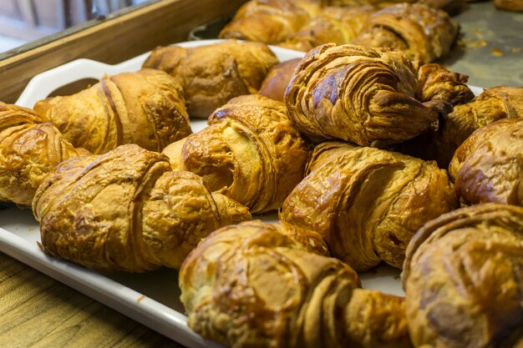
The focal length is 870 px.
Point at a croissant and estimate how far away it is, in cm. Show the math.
Pixel: (128, 211)
Endpoints: (33, 209), (248, 213)
Span in the image = √((248 − 33)² + (213 − 209)²) = 215 px
Actual span ≈ 12.5 cm
Distance from the camera = focal length × actual span ÷ span in the image = 870 × 12.5 ÷ 215 = 50.6 cm
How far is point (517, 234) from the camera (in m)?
0.441
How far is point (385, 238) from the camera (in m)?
0.511
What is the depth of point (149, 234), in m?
0.499
